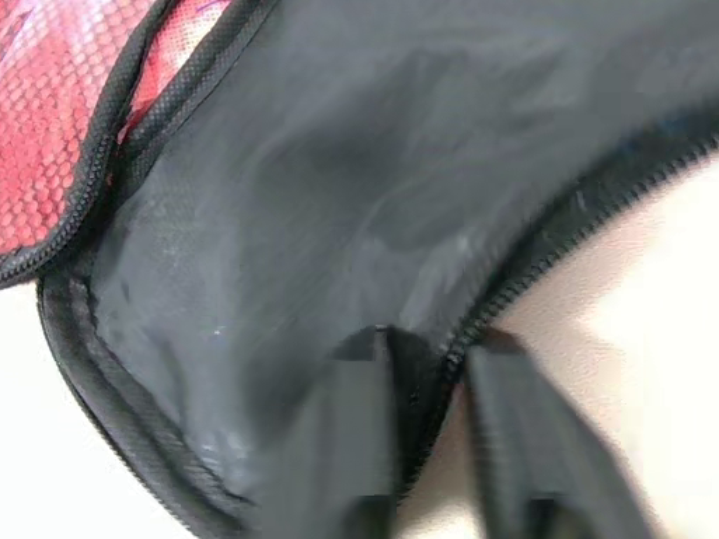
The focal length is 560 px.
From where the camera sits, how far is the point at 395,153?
0.384ft

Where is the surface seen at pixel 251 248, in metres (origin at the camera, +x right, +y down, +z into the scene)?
(-0.023, -0.004, 0.120)

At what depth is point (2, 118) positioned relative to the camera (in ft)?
0.510

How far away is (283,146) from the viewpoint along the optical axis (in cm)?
12.7

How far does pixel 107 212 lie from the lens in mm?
140

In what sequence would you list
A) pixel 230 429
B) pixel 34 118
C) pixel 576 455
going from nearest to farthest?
1. pixel 576 455
2. pixel 230 429
3. pixel 34 118

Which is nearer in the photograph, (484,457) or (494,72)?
(484,457)

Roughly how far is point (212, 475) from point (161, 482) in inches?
0.53

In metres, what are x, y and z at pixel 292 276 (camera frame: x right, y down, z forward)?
(-0.014, 0.001, 0.115)

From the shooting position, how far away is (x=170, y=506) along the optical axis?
0.366ft

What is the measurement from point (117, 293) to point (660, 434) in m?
0.118

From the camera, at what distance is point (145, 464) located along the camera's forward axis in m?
0.113

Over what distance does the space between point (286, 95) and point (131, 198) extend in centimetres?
4.6

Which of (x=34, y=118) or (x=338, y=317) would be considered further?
(x=34, y=118)

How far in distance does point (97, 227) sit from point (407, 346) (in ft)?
0.294

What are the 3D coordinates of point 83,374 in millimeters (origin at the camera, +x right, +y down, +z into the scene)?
(-62, 24, 125)

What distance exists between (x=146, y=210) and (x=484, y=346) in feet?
0.302

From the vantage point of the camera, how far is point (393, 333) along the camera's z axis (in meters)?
0.095

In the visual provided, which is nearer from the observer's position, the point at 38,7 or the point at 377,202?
the point at 377,202

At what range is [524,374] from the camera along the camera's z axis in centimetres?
7.5

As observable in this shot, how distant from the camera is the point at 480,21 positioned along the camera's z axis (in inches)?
4.82

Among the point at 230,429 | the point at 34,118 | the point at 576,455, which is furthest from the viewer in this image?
the point at 34,118
